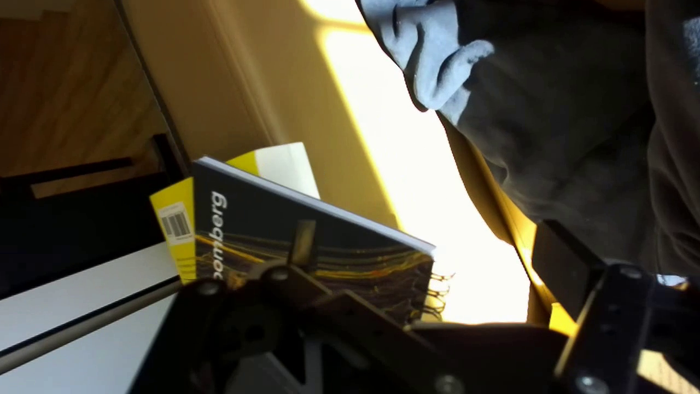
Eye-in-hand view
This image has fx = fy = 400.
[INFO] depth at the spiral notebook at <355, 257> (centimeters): 18.1
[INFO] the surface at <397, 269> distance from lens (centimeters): 17.1
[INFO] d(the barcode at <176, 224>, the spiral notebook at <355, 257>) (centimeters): 15.3
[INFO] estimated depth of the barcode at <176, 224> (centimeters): 27.4
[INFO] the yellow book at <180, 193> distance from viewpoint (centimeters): 25.8
